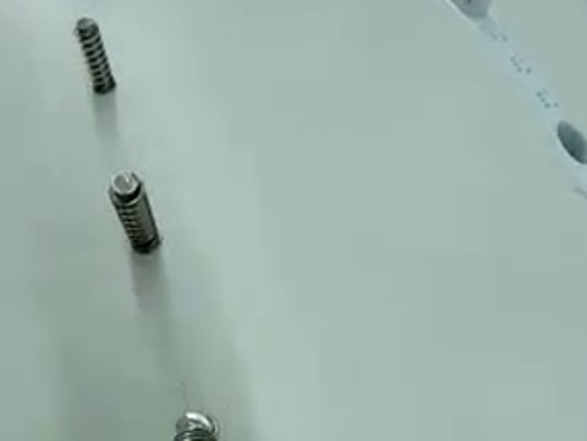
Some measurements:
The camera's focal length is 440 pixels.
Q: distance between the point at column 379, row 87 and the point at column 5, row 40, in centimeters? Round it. Around 30cm
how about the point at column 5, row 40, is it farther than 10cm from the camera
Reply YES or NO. YES
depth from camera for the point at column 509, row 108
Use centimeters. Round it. Around 32cm
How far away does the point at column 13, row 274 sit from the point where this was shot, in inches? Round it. Around 8in
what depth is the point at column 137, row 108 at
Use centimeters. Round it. Around 26cm
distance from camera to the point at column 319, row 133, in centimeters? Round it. Around 27cm
